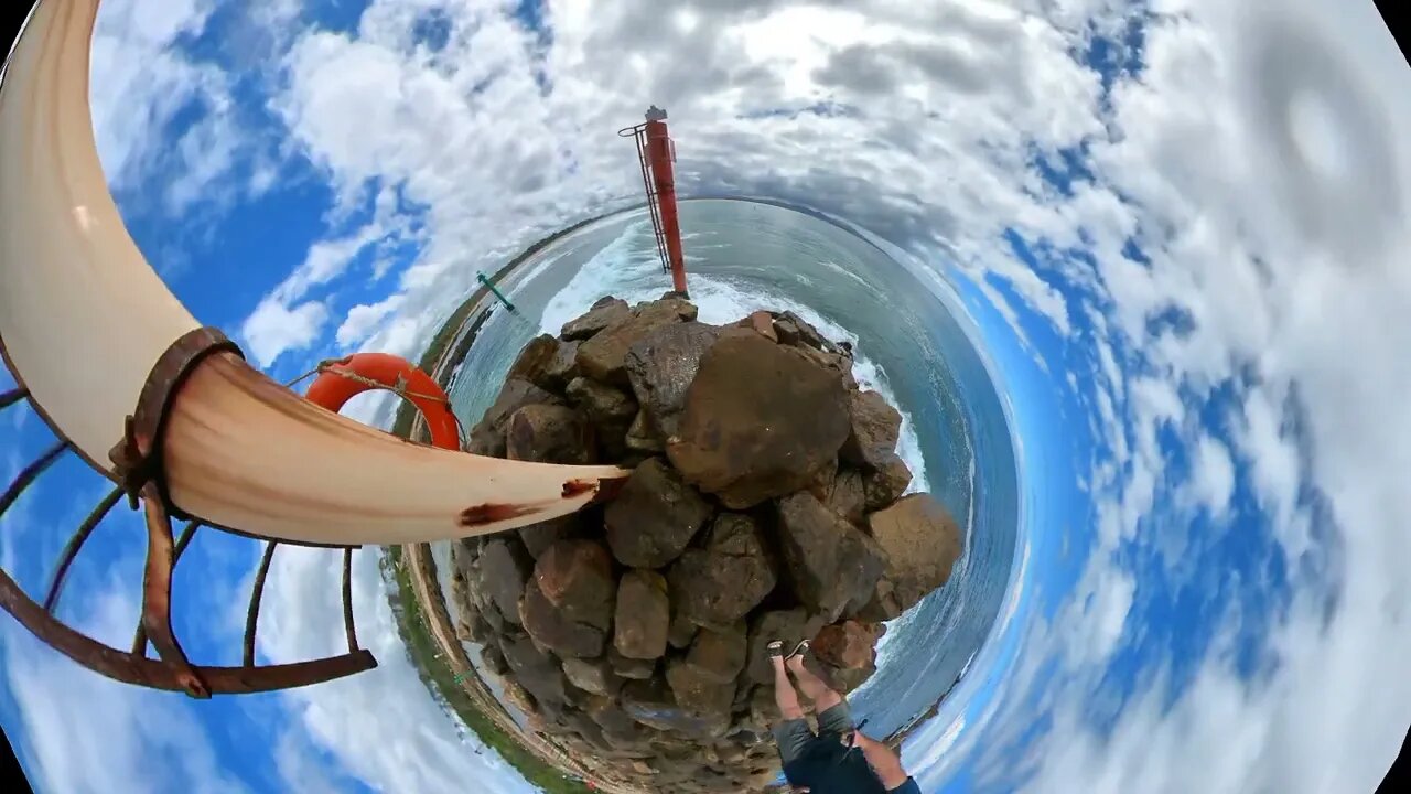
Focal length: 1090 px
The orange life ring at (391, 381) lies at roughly 501.4 cm from the camera.
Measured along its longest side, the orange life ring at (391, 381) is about 68.0 cm.
